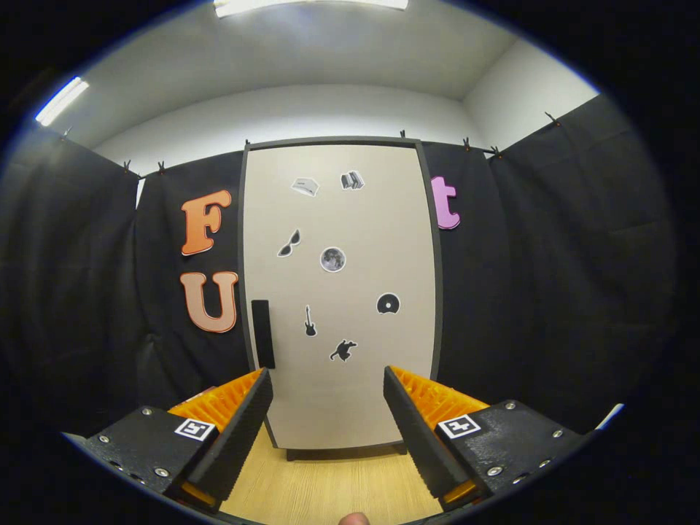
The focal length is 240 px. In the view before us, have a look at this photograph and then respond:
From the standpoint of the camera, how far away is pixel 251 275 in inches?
14.66

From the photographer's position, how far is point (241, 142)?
3.319 feet

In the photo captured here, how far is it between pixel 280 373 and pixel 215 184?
2.985 ft

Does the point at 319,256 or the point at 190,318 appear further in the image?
the point at 190,318

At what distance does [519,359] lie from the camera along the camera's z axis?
0.770m

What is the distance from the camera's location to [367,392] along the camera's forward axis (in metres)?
0.373

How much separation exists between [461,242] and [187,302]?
3.864 feet

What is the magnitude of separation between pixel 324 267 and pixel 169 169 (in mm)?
1127

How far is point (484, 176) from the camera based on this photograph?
93.5 centimetres

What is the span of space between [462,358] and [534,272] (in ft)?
1.726

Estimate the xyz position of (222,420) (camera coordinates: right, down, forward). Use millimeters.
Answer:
(-56, 82, 73)

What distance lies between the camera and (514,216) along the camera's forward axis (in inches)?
33.58

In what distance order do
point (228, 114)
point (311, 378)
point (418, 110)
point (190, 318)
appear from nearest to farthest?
point (311, 378), point (190, 318), point (228, 114), point (418, 110)

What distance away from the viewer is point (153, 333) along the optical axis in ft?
2.433

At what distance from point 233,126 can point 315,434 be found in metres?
1.573

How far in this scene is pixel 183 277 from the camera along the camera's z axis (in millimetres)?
814

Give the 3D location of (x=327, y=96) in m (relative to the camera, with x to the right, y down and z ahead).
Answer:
(-0.112, -1.188, 1.132)

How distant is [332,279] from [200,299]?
729 millimetres

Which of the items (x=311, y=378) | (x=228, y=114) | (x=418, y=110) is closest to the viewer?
(x=311, y=378)

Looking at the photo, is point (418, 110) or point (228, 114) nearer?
point (228, 114)

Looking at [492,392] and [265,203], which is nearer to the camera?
[265,203]

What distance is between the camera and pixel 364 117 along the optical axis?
3.771 feet

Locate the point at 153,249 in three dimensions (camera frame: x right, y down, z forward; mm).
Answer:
(-872, -82, 802)
